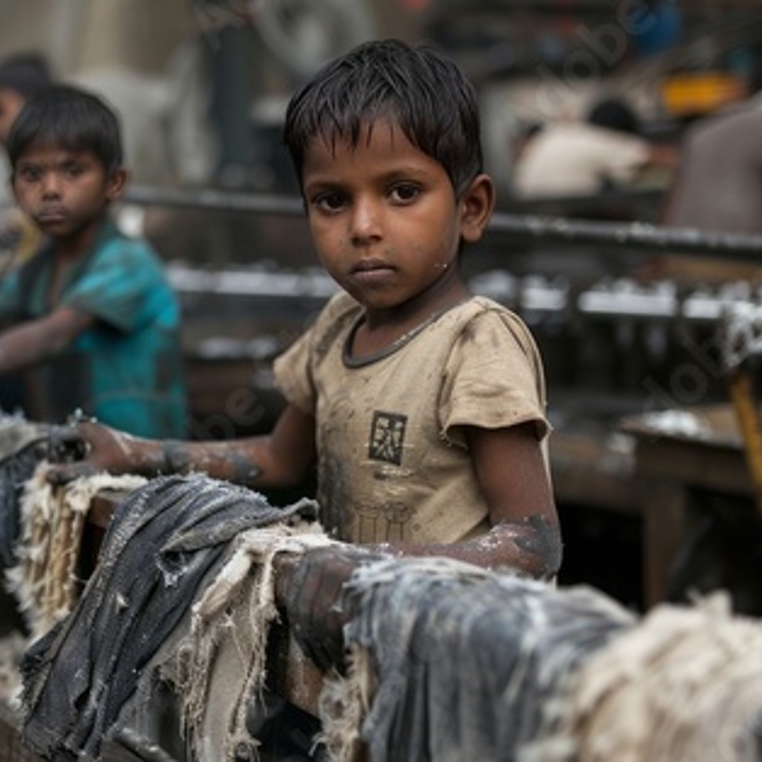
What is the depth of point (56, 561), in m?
2.43
